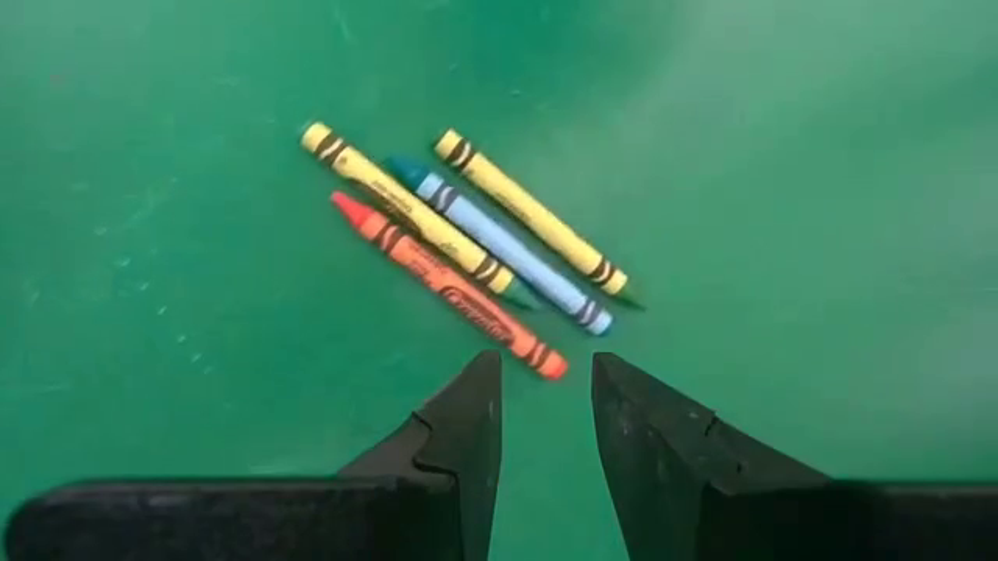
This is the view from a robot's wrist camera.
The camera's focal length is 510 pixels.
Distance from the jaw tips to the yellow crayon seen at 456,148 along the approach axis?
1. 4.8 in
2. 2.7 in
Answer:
2. 2.7 in
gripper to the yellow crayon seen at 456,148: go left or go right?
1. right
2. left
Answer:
2. left
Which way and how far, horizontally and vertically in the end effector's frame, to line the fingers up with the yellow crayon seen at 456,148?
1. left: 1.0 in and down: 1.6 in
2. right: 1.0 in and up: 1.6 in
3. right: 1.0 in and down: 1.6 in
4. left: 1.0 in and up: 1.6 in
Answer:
4. left: 1.0 in and up: 1.6 in
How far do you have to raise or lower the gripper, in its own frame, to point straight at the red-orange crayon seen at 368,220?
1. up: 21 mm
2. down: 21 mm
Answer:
1. up: 21 mm
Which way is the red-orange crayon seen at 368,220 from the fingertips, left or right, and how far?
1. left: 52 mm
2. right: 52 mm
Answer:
1. left: 52 mm
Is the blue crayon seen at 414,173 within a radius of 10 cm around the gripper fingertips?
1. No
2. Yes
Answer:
2. Yes
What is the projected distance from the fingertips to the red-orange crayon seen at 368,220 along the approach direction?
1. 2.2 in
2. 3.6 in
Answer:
1. 2.2 in
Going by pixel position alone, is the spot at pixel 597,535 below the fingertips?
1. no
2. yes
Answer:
2. yes
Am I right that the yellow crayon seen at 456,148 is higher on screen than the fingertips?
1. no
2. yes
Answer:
2. yes
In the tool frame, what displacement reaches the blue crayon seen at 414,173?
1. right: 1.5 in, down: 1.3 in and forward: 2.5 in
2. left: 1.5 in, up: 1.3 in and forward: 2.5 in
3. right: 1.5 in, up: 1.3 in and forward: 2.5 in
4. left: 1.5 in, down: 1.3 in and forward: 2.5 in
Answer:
2. left: 1.5 in, up: 1.3 in and forward: 2.5 in
